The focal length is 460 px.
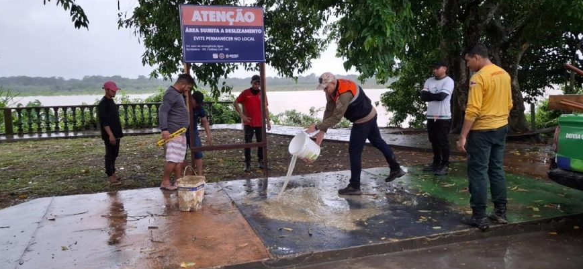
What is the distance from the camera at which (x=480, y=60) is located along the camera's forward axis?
4422mm

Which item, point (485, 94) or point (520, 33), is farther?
point (520, 33)

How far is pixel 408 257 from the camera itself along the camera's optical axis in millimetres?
4037

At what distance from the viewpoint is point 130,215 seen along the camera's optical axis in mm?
4933

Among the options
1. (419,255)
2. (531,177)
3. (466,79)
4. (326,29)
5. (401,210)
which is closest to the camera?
(419,255)

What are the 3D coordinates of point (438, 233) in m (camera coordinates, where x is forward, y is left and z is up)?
(4.31, -1.38, -0.93)

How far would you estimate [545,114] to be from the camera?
619 inches

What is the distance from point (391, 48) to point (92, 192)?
4.66 meters

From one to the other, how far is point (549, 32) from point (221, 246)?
917 cm

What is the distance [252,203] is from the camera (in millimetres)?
5379

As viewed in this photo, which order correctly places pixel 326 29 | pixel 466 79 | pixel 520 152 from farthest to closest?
pixel 326 29 → pixel 466 79 → pixel 520 152

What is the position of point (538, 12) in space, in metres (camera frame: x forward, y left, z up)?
(8.71, -4.64, 2.29)

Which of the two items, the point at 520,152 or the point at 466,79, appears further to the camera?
the point at 466,79

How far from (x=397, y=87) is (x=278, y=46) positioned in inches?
237

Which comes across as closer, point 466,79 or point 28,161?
point 28,161

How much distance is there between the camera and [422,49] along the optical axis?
10353mm

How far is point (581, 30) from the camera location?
8246 mm

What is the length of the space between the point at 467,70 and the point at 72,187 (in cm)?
896

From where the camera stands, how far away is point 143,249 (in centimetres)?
395

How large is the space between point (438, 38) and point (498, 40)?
5.53 ft

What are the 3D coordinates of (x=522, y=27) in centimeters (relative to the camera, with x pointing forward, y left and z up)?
(1014, -507, 235)

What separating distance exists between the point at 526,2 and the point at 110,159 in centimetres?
856

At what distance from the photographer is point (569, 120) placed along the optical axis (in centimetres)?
449
